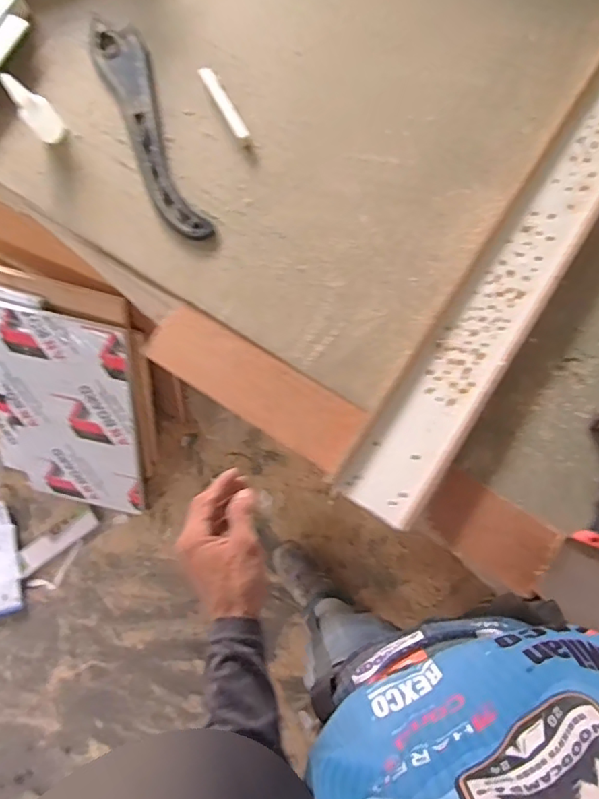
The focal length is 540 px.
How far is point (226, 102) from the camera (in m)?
0.74
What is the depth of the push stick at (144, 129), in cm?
75.3
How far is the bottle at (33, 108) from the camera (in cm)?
71.0
